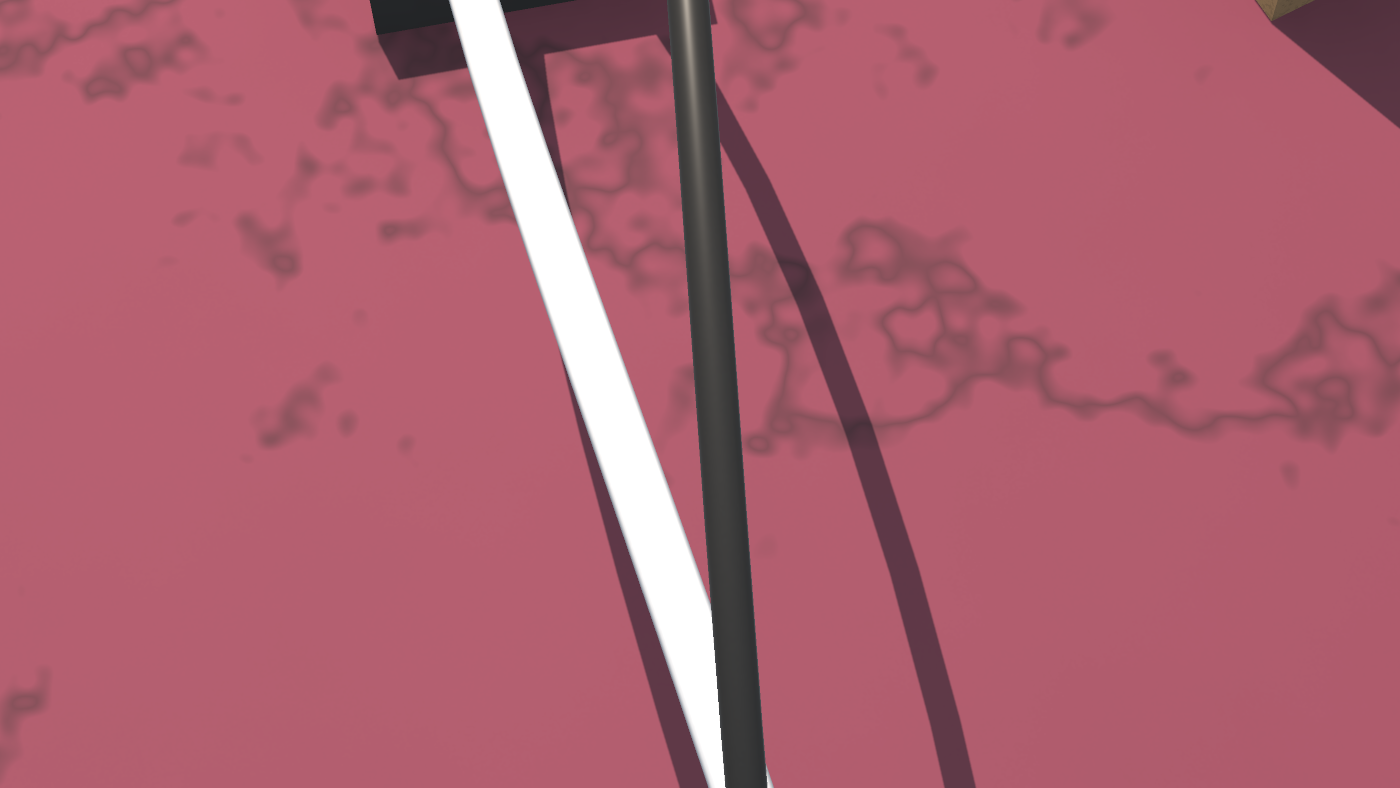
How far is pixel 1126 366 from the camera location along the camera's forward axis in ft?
2.048

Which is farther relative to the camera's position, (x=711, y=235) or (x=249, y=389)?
(x=249, y=389)

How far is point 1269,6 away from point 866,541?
5.91 inches

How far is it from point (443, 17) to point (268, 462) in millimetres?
107

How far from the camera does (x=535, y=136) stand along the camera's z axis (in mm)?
468

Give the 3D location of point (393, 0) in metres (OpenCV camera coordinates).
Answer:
(-0.065, -0.083, 0.646)

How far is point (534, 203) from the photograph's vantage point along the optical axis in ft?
1.491

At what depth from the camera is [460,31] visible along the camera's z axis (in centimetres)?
49.6

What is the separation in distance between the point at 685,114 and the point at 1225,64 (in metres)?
0.325

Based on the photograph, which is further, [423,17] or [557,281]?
[423,17]

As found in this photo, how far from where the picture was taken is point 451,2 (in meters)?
0.505

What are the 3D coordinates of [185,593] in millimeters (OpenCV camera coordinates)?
(-101, 39, 605)

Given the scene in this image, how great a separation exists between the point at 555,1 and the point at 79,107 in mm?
104

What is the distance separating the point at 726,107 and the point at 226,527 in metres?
0.139

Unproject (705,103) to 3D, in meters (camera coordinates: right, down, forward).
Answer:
(0.001, -0.033, 0.352)

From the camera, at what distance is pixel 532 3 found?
65.8 centimetres

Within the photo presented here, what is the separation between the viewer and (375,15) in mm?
650

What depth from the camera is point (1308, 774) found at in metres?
0.587

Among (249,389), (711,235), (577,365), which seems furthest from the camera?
(249,389)

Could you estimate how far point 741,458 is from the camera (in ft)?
1.148

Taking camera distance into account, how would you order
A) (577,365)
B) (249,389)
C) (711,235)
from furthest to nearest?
(249,389) > (577,365) > (711,235)

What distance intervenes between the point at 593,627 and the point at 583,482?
31 mm
